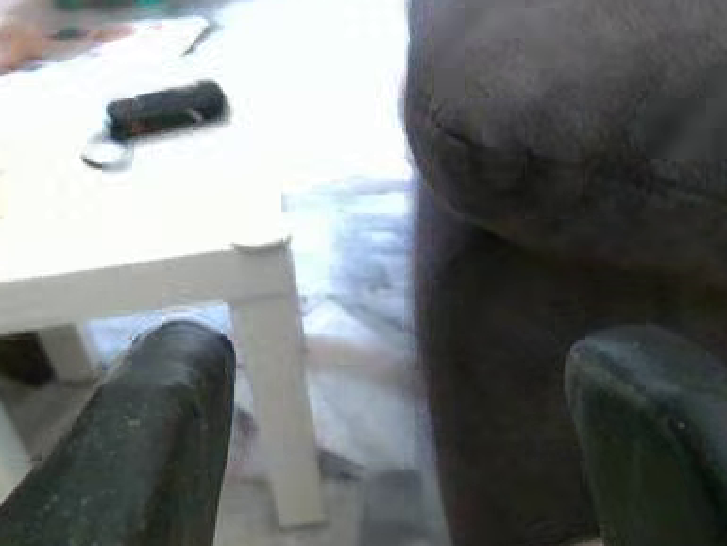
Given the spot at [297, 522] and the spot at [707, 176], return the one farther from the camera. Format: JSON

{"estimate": "spot at [297, 522]"}

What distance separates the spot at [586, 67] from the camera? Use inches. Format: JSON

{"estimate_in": 9.2}

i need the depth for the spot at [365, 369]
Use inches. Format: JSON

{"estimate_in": 37.2}

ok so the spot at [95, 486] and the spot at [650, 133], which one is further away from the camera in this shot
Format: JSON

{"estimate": "spot at [650, 133]"}

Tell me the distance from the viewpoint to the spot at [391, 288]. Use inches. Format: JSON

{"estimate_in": 42.5}

